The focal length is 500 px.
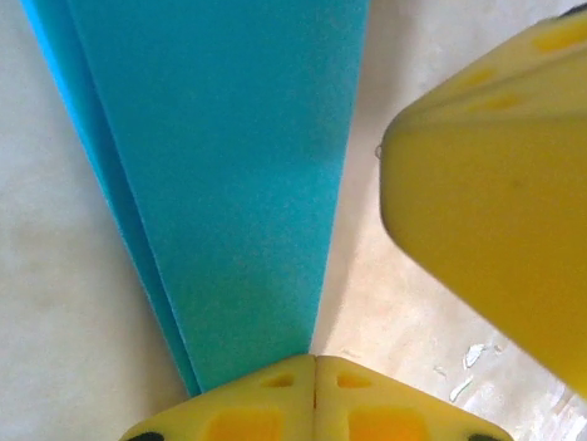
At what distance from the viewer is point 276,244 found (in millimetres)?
77

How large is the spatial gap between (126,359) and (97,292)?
1.2 cm

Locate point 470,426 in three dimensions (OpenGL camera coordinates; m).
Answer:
(0.024, -0.028, -0.066)

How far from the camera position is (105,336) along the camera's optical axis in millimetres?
69

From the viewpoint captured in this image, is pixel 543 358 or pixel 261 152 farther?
pixel 261 152

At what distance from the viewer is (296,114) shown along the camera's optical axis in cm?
7.2

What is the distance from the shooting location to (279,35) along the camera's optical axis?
0.217 feet

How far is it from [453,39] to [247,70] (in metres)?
0.056

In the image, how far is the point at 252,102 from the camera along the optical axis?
66mm

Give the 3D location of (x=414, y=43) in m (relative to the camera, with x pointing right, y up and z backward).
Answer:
(0.023, 0.034, -0.093)

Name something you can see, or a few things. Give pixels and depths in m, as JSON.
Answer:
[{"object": "folded paper", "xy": [232, 109], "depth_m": 0.065}]

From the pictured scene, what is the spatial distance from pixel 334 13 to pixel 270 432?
0.063m

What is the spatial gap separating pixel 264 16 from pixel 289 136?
0.67 inches

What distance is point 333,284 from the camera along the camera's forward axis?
0.311ft

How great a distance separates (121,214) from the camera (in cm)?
6.3

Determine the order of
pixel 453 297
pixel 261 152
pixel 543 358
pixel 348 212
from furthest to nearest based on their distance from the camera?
1. pixel 453 297
2. pixel 348 212
3. pixel 261 152
4. pixel 543 358

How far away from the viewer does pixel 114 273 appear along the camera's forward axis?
0.067 m

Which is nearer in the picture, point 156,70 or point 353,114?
point 156,70
